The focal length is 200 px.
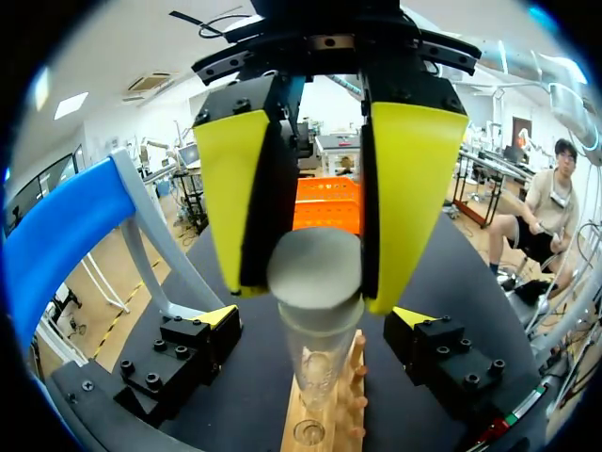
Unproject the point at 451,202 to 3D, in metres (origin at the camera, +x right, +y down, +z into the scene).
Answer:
(1.709, -0.395, 1.959)

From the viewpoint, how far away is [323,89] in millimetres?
3928

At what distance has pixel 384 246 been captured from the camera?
0.067 metres

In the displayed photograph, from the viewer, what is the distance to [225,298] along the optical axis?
1.005 ft

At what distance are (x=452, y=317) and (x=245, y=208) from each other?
31.7cm

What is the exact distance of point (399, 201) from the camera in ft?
0.214

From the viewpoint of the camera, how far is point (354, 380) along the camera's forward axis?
0.491 ft

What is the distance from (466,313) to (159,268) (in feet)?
7.288

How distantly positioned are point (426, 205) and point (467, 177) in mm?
4506

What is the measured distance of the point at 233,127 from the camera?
0.066 metres

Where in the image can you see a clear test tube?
[315,353]

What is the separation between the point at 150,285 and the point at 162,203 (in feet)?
13.778

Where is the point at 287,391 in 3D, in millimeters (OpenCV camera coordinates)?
(-27, 180, 178)

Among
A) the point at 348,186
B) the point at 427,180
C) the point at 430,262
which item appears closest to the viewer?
the point at 427,180

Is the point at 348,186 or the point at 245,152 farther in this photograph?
the point at 348,186

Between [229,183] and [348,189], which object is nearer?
[229,183]

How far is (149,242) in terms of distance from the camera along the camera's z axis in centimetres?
202.3

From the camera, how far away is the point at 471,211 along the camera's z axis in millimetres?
1843
